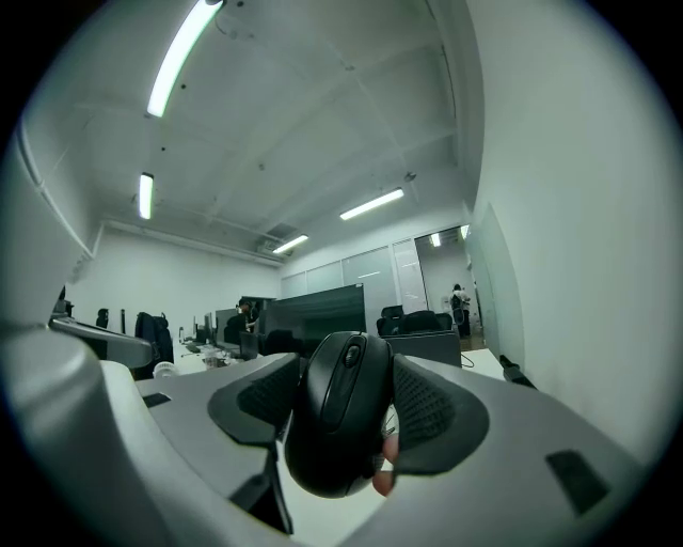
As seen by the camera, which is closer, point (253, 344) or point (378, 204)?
point (253, 344)

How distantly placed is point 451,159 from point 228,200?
576.5 cm

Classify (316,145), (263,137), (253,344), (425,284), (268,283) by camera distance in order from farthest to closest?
(268,283) → (425,284) → (316,145) → (263,137) → (253,344)

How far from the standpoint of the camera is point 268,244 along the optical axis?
5.290 metres

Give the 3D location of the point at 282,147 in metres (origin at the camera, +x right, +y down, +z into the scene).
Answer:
(-1.171, -2.398, 2.520)

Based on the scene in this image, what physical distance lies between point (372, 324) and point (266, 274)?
4.471 meters

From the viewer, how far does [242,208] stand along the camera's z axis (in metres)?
3.992

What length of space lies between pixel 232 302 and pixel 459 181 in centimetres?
739.1

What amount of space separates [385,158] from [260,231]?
4245mm

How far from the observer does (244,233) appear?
507.5 centimetres

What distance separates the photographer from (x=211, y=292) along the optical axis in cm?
424.8

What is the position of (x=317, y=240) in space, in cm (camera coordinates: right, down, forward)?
(-87.0, -108.8, 527.6)

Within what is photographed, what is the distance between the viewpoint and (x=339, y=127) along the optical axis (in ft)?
7.508

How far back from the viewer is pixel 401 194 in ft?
9.367

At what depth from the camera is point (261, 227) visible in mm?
4868

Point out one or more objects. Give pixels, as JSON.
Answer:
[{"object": "black mouse", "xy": [337, 427]}]

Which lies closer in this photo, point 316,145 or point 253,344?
point 253,344

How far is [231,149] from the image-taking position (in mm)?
2208
